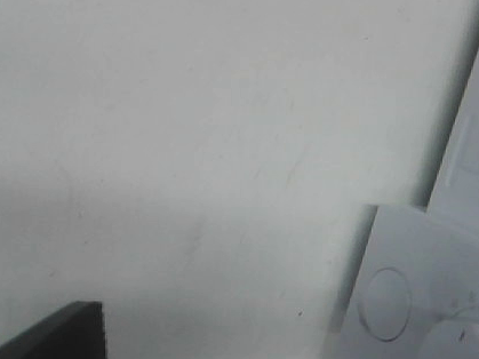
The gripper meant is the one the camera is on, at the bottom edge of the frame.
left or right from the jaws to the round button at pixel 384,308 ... Right
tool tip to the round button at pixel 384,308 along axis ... 6.0 in
